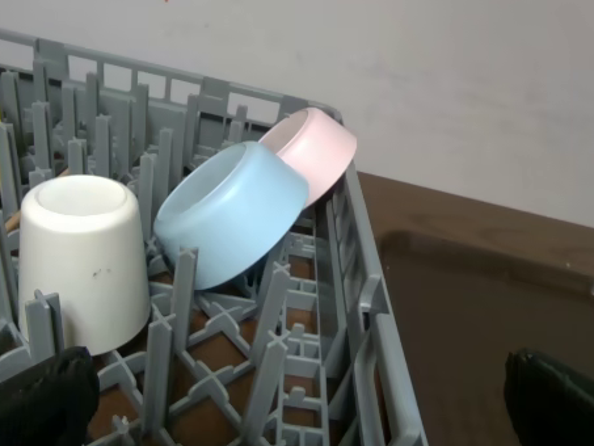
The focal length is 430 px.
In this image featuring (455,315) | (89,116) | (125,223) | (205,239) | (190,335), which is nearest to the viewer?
(125,223)

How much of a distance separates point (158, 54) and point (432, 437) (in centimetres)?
52.1

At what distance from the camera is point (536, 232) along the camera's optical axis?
575mm

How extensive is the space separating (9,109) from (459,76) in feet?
1.685

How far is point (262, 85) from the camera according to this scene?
0.556m

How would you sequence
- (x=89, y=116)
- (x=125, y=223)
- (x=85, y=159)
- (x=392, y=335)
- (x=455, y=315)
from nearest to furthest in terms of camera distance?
(x=392, y=335), (x=125, y=223), (x=85, y=159), (x=455, y=315), (x=89, y=116)

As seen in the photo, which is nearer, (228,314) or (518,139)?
(228,314)

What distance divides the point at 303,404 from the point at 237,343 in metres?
0.062

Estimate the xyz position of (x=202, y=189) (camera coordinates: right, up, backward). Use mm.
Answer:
(-67, 24, -304)

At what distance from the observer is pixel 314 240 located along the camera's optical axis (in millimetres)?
418

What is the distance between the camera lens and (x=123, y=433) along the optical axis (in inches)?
8.55

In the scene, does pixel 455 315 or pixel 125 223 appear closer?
pixel 125 223

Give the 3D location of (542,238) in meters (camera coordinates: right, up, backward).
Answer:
(0.325, -0.020, -0.562)

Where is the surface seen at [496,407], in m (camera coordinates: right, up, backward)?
(0.144, -0.133, -0.305)

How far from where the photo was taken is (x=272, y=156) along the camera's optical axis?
11.73 inches

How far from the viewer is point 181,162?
44.1cm

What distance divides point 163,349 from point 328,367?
0.418 ft

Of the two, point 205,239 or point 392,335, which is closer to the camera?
point 392,335

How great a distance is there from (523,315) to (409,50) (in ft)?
1.101

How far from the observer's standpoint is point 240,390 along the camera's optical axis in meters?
0.269

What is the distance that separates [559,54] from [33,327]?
0.606m

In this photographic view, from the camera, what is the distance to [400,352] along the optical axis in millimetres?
204

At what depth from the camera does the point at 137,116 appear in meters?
0.483
